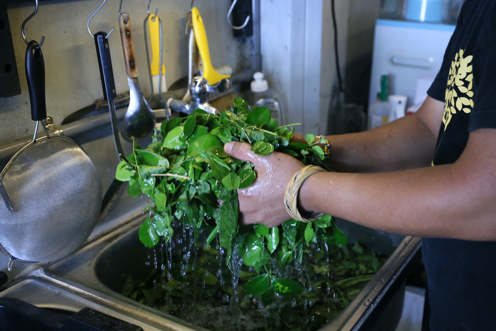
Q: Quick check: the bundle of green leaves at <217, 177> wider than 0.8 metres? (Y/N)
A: N.
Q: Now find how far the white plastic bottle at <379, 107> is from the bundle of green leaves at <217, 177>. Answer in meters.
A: About 0.95 metres.
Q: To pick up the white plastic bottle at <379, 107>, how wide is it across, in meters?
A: That'd be about 0.06 metres.
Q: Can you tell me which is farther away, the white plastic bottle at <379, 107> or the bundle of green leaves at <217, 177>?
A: The white plastic bottle, I'd say.
